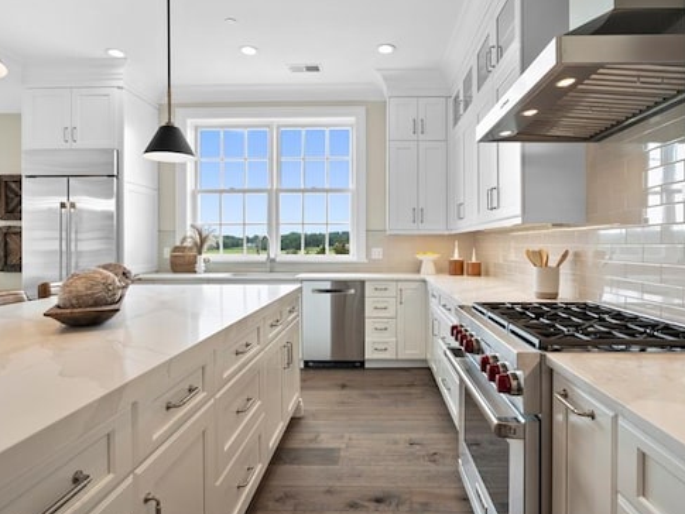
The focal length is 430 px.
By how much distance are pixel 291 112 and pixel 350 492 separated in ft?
12.2

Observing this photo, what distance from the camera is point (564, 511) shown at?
3.73ft

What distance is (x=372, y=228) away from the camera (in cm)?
463

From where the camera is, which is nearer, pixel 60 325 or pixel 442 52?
pixel 60 325

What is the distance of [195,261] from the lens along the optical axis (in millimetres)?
4566

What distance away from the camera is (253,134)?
481 cm

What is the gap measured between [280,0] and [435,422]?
3.00 meters

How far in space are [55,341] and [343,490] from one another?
4.74 ft

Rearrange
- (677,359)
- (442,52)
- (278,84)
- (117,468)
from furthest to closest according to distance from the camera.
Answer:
(278,84) > (442,52) > (677,359) > (117,468)

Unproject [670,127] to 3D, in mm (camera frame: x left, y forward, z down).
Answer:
(-1244, 1554, -491)

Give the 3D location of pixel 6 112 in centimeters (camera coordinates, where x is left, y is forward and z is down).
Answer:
(376, 512, -164)

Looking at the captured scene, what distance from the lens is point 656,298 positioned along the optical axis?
1636mm

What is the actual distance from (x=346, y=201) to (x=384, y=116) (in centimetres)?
99

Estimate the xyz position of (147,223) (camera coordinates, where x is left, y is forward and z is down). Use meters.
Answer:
(1.99, 4.62, -0.35)

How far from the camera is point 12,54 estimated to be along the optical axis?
13.0ft

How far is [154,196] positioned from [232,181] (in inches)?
32.3

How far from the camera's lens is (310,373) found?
12.9 ft

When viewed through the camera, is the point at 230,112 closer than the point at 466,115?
No

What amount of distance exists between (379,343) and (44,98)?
3.87 meters

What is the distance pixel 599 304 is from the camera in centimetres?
201

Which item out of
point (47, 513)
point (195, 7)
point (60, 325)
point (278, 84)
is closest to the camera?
point (47, 513)

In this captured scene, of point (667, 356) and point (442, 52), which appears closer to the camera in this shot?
point (667, 356)

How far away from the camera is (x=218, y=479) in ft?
4.88
